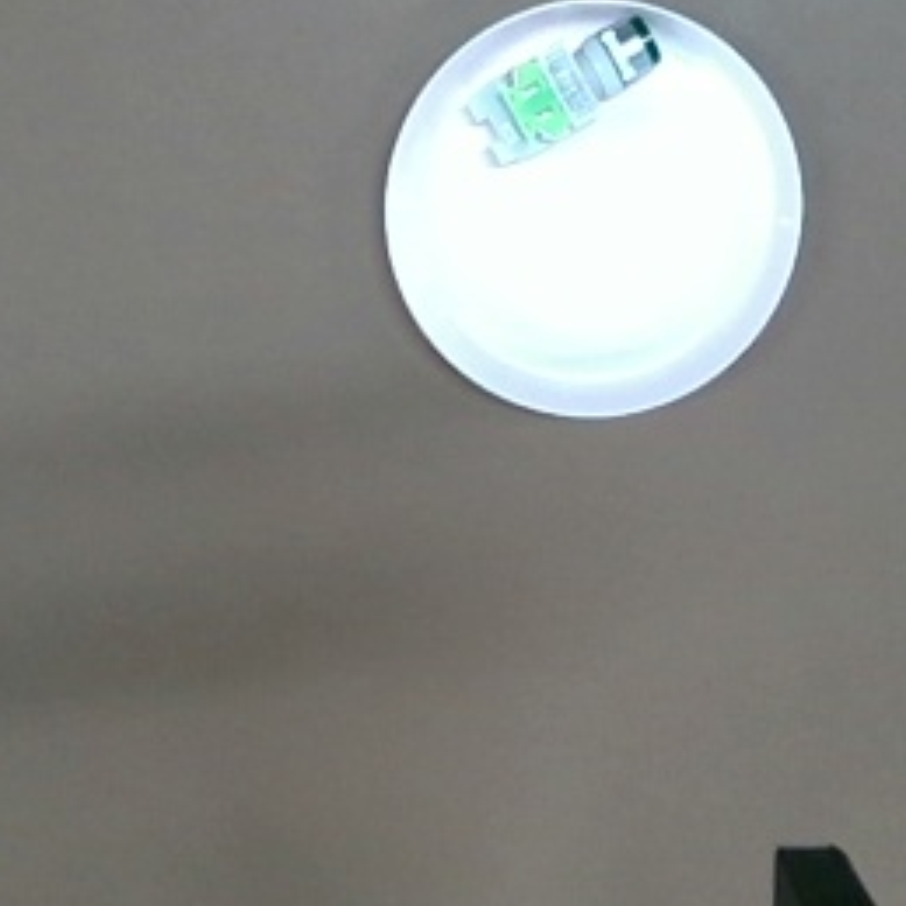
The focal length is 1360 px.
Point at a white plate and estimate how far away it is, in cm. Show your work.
Pixel: (592, 274)
Edges: (386, 206), (802, 206)
Apparent size = 802 − 386 = 416 px
True size ≈ 18.5 cm
Depth = focal length × true size / apparent size = 1360 × 18.5 / 416 = 60.5 cm
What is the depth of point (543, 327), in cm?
62.3
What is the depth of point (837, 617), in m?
0.65
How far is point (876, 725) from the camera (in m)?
0.66
